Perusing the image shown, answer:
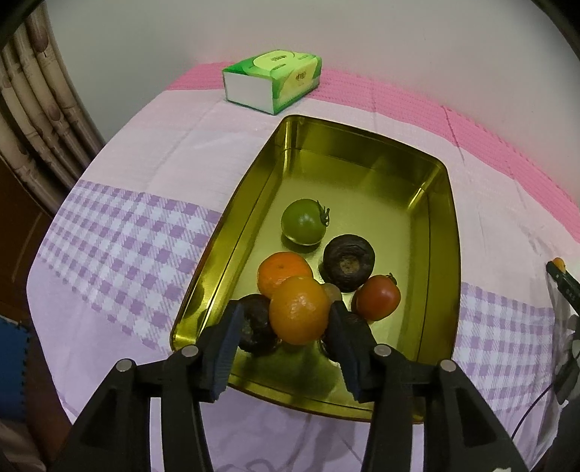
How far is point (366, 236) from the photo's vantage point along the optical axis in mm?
202

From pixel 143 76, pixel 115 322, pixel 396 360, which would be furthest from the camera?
pixel 143 76

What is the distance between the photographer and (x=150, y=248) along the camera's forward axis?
19.0 cm

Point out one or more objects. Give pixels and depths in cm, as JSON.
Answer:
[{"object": "gold tray", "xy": [452, 263], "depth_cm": 14.8}]

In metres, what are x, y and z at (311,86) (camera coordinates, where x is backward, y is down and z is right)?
(-0.323, -0.246, 0.035)

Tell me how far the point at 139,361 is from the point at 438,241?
0.928 feet

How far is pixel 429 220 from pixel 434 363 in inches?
5.75

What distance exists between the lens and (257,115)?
0.960 feet

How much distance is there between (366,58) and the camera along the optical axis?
13.42 inches

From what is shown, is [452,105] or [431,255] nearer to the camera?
[431,255]

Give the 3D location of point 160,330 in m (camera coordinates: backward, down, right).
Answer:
(-0.156, 0.075, -0.105)

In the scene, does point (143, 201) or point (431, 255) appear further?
point (143, 201)

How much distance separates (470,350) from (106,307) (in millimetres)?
347

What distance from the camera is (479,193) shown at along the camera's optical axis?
0.799 ft

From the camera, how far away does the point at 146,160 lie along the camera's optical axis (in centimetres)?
25.1

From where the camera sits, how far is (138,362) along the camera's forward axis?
14.1 cm

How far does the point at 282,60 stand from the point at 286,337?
0.344 m

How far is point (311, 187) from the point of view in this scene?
0.742ft
